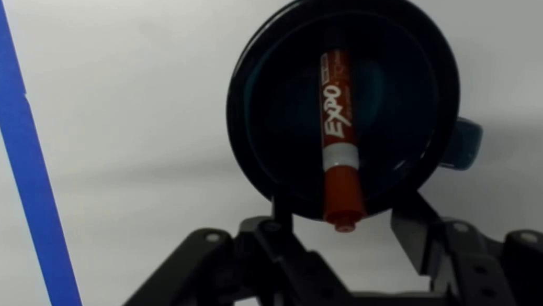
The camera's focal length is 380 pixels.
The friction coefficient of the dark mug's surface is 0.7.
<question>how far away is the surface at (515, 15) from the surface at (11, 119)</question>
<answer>33.4 centimeters</answer>
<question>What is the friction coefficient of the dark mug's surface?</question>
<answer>0.7</answer>
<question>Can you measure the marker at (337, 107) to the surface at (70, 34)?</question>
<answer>17.5 centimeters</answer>
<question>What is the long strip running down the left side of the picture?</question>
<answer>blue tape</answer>
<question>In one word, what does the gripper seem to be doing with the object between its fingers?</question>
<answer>Grasping</answer>
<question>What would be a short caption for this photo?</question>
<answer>Gripper over a marker in a mug</answer>
